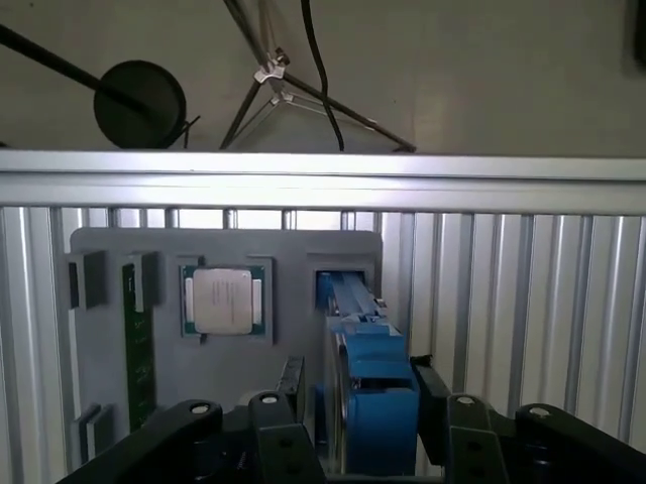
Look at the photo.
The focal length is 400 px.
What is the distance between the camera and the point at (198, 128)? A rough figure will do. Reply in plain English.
40 in or so.
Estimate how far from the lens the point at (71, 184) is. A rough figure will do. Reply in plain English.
Maybe 11 in.
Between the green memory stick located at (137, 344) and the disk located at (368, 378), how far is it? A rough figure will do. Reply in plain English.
Roughly 7 in.
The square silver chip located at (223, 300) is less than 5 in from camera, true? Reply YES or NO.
NO
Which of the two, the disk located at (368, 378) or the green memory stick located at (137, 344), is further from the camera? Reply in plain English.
The more distant is the green memory stick.
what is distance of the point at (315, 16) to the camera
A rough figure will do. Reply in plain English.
Roughly 39 in.
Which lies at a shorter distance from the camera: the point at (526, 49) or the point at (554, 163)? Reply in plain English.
The point at (554, 163) is in front.
